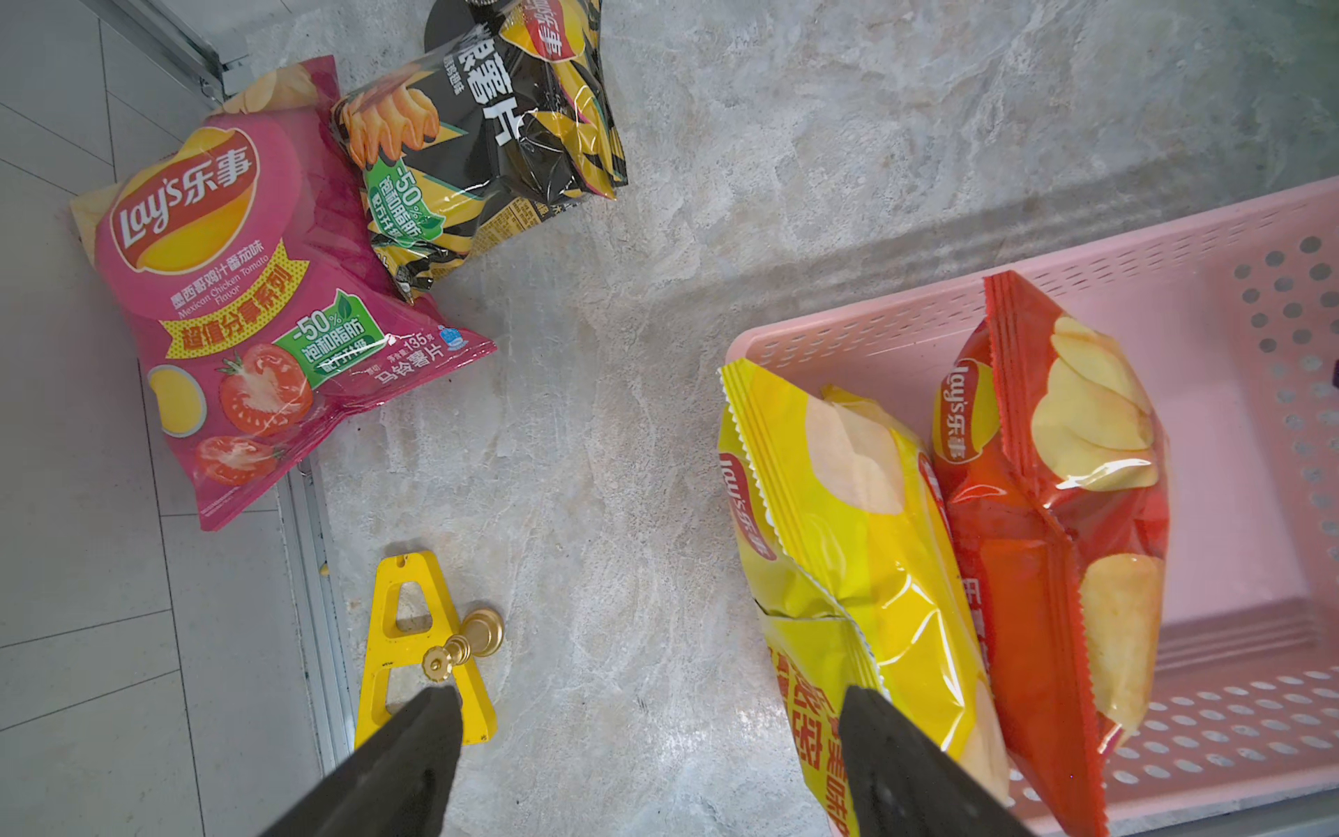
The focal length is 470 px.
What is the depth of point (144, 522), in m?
0.282
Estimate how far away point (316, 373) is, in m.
0.286
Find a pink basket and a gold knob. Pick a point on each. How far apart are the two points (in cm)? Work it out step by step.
Pink basket: pixel (1188, 306), depth: about 31.0 cm
Gold knob: pixel (476, 640), depth: about 31.3 cm
Gap across the image: about 51.6 cm
Depth gap = 31.3 - 31.0 = 0.3 cm
Total distance = sqrt(gap across the image^2 + depth gap^2) = sqrt(51.6^2 + 0.3^2) = 51.6 cm
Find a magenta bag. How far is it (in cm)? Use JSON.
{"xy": [281, 338], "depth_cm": 28.0}
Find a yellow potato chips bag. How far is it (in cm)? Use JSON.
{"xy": [830, 478], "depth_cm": 15.3}
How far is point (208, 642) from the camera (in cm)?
30.8
